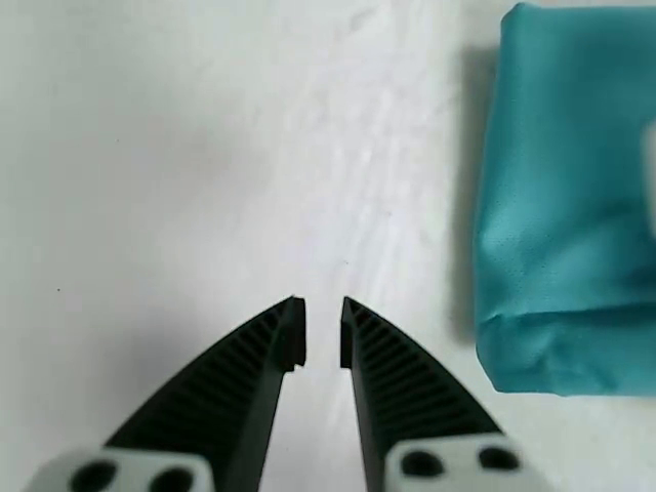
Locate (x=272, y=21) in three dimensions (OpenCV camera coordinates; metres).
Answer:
(-0.019, -0.090, 0.193)

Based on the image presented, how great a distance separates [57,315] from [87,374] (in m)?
0.03

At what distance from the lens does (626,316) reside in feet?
0.62

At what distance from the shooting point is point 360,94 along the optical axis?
0.627 ft

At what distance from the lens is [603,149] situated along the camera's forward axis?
0.18 m

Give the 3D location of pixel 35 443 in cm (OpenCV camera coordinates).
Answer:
(-14.0, 10.1, 23.1)

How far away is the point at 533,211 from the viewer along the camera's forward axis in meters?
0.19

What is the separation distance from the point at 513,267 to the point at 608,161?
5.4 cm

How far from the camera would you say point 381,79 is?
0.19 meters

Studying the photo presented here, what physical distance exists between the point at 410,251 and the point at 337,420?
3.33 inches

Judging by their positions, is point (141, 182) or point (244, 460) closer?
point (244, 460)

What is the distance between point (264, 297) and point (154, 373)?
0.07 meters

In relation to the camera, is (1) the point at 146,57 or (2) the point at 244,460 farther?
(1) the point at 146,57

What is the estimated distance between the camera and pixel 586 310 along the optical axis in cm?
19.1

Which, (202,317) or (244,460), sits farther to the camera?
(202,317)

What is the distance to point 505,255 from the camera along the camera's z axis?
19.1 centimetres

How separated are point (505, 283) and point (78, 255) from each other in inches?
7.45

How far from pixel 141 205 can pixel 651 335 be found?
0.717ft

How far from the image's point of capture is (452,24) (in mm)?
183

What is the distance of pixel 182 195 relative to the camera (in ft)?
0.68

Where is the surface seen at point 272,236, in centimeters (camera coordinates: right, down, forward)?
(-2.0, -0.2, 20.4)
